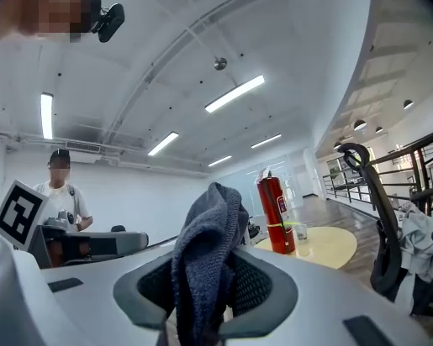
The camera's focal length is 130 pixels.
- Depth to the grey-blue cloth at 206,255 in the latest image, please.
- 7 cm
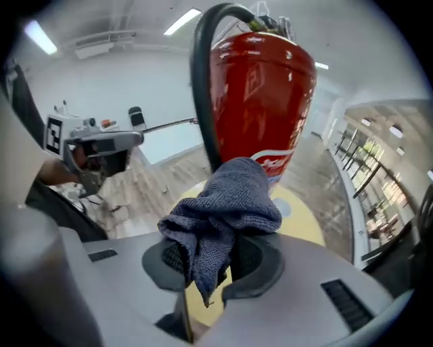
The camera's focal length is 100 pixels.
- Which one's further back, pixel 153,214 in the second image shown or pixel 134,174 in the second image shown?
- pixel 134,174 in the second image shown
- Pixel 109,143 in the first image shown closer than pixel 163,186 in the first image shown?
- yes
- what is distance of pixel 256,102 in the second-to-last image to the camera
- 382 cm
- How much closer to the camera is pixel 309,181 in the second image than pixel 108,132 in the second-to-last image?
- 109 cm
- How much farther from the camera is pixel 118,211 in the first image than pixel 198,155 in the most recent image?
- 116 cm
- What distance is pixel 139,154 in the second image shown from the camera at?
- 207 cm
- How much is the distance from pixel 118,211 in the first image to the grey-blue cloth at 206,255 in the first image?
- 454 cm
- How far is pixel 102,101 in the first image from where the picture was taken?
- 193 cm
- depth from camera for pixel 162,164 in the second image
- 55 cm
